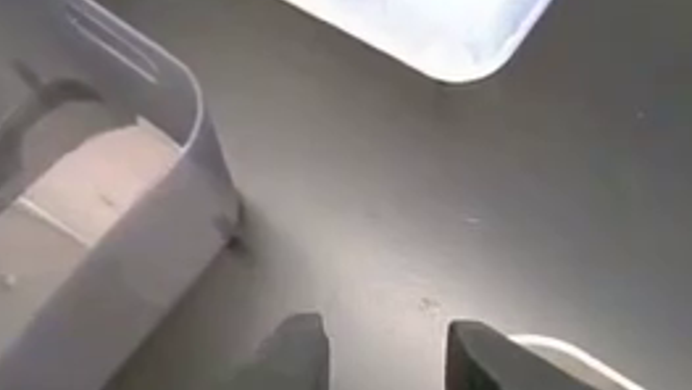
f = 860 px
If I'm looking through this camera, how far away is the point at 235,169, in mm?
Around 362 millimeters
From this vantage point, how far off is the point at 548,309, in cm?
Around 32.0 centimeters
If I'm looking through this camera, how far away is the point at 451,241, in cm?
Around 33.6 centimeters
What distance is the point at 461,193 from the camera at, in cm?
Around 34.3 centimeters
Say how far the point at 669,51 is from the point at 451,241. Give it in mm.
Around 120 millimeters
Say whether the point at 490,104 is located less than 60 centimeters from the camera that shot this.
Yes
